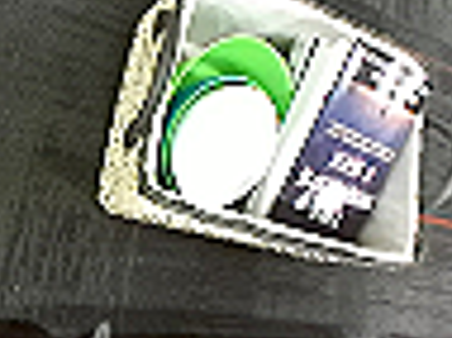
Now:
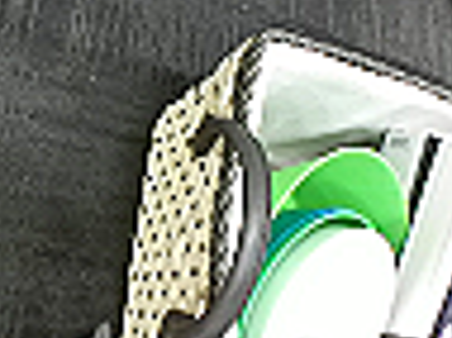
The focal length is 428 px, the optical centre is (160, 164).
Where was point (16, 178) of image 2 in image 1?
[40, 51]
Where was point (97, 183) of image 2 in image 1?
[93, 61]
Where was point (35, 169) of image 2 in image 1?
[53, 46]
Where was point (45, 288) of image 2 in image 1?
[57, 123]
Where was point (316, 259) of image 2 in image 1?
[216, 99]
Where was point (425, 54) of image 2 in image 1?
out of view
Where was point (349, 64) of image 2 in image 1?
out of view
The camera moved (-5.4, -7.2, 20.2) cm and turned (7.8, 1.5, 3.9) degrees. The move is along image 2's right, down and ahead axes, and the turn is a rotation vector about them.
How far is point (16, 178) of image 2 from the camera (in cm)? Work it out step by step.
Match in image 1: (40, 51)
Lens distortion: small
Corrected for the turn = (40, 51) rotated by (-7.8, -1.5, -3.9) degrees = (26, 119)
Parallax in y = 119 − 178 = -59 px
Pixels from centre = 119 − 164 = -45 px
Depth = (focal length × move down − pixels from centre × move ahead) / parallax = (428 × (-7.2) − (-45) × 20.2) / (-59) = (-3081.6 − (-909)) / (-59) = -2172.6 / (-59) = 36.8 cm
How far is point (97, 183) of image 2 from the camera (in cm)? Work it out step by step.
Match in image 1: (93, 61)
Lens distortion: small
Corrected for the turn = (93, 61) rotated by (-7.8, -1.5, -3.9) degrees = (78, 126)
Parallax in y = 126 − 183 = -57 px
Pixels from centre = 126 − 164 = -38 px
Depth = (focal length × move down − pixels from centre × move ahead) / parallax = (428 × (-7.2) − (-38) × 20.2) / (-57) = (-3081.6 − (-767.6)) / (-57) = -2314 / (-57) = 40.6 cm
